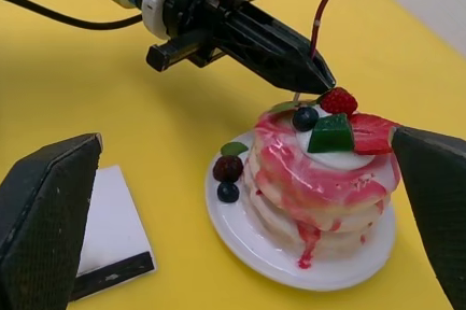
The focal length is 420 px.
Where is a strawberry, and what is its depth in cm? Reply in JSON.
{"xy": [339, 102], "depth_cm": 21.6}
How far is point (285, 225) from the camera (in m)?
0.22
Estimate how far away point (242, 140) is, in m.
0.28
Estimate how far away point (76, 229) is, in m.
0.09
